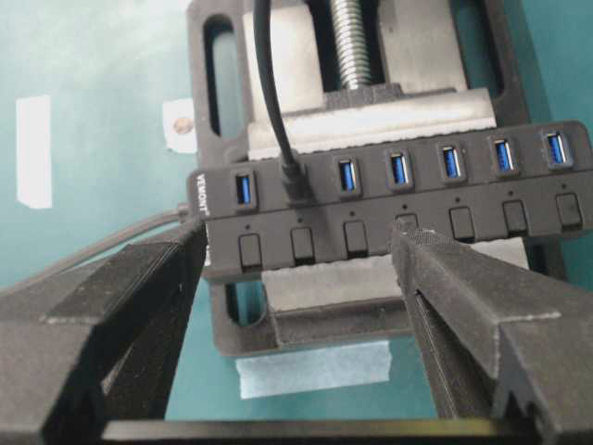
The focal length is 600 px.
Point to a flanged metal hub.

Not in frame

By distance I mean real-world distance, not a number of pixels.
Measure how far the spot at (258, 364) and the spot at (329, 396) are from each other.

0.036 m

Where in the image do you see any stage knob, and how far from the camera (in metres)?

No stage knob in this image

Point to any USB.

(296, 184)

